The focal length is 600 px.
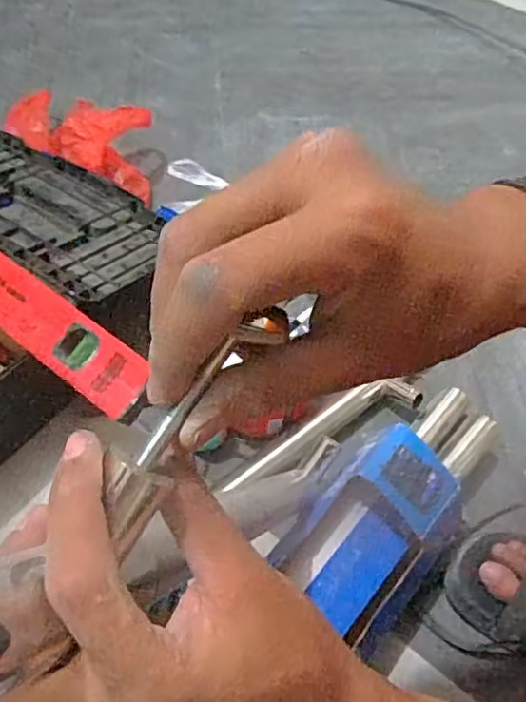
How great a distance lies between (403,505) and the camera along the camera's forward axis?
534mm

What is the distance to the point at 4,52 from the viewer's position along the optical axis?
1.202 metres

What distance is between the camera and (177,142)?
1.097 meters

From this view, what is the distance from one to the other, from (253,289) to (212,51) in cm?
122.1

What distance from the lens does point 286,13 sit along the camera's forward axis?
1402 mm

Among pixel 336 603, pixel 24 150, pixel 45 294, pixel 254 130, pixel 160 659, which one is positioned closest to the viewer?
pixel 160 659

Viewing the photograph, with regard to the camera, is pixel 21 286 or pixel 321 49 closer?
pixel 21 286

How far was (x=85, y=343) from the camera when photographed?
0.552m

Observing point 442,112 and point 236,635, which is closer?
point 236,635

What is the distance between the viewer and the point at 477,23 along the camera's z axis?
54.64 inches

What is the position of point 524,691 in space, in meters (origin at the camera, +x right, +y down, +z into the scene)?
(0.247, 0.325, 0.555)

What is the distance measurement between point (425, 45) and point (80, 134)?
81.7cm

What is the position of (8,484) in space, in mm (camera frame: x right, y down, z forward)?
(-285, 152, 645)

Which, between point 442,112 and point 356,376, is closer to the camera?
point 356,376

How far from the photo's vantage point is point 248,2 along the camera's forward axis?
1.411 meters

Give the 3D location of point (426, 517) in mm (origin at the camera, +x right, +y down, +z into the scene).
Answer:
(144, 151, 529)

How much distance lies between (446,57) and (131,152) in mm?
685

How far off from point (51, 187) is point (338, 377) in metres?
0.726

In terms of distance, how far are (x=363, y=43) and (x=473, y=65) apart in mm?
224

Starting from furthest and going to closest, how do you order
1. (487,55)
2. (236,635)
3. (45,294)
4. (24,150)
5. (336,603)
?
(487,55), (24,150), (45,294), (336,603), (236,635)

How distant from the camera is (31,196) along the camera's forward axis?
80.8 centimetres

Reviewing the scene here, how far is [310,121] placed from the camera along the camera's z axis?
1.168 m

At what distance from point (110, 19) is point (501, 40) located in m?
0.812
